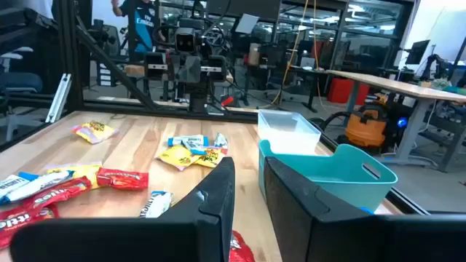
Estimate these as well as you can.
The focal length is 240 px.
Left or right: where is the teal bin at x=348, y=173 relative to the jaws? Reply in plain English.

Right, I think.

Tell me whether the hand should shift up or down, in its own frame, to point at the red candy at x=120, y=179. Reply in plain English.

In the gripper frame, pointing straight at the red candy at x=120, y=179 requires the gripper to move down.

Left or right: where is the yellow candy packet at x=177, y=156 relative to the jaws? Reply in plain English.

Left, I think.

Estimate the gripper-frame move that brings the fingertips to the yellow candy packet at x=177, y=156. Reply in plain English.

Go 120 mm left, 159 mm down and 327 mm forward.

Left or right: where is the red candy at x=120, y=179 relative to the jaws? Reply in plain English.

Left, I think.

